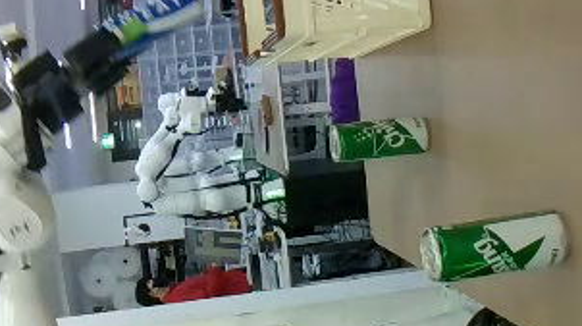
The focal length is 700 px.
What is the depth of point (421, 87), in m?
0.95
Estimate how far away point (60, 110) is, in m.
0.81
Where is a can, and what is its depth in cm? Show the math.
Position in the image: (525, 242)
Edge pixels: (490, 221), (497, 272)
Apparent size = √((497 − 490)² + (272 − 221)²) = 51 px
True size ≈ 4.8 cm
Distance = focal length × true size / apparent size = 700 × 4.8 / 51 = 65.9 cm
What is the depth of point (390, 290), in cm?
227.3
